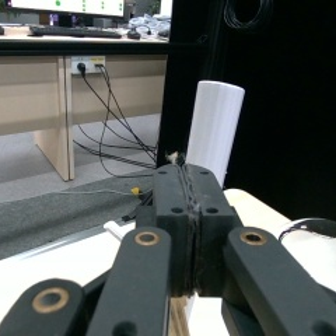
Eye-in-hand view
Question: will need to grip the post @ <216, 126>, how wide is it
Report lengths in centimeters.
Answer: approximately 1.9 cm

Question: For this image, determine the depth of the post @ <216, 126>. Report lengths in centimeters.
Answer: approximately 12.5 cm

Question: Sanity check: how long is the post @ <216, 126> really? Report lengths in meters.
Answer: approximately 0.034 m

